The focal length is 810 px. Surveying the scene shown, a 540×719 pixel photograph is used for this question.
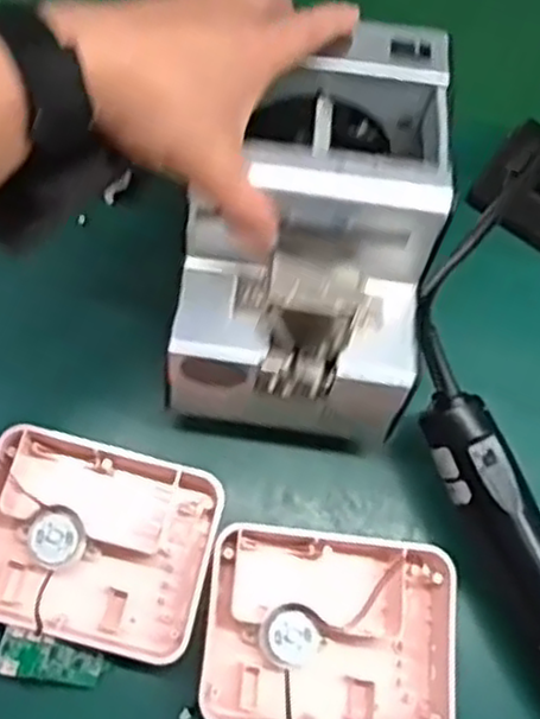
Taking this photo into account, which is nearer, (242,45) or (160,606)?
(242,45)

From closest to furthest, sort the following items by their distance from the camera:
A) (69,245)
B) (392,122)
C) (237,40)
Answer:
(237,40) < (392,122) < (69,245)

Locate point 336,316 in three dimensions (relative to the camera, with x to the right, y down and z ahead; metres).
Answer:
(0.032, -0.021, 0.395)

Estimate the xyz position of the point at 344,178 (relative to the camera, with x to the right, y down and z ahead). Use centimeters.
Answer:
(3.5, -8.4, 37.4)

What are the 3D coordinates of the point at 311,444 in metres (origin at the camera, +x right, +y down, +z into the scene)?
(0.027, 0.055, 0.540)

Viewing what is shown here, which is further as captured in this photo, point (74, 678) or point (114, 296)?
point (114, 296)

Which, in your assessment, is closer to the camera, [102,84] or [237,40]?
[102,84]

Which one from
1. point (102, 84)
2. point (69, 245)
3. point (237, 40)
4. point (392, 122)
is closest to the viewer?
point (102, 84)

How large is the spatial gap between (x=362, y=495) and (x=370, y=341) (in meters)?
0.135

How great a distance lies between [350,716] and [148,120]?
0.327m

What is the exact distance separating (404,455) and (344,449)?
39 mm

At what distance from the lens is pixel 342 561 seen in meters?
0.473

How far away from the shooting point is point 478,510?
0.449 meters

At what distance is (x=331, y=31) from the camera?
0.394 m

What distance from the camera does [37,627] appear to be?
0.420m

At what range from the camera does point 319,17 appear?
392mm

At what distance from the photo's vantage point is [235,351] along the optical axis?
404 mm

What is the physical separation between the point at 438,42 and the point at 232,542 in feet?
0.938

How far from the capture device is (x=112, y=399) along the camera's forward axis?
53.4 centimetres

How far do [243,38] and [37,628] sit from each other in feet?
1.005

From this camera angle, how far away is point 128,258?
0.527 m

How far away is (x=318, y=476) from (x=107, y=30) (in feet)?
1.006

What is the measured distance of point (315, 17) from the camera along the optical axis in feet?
1.275
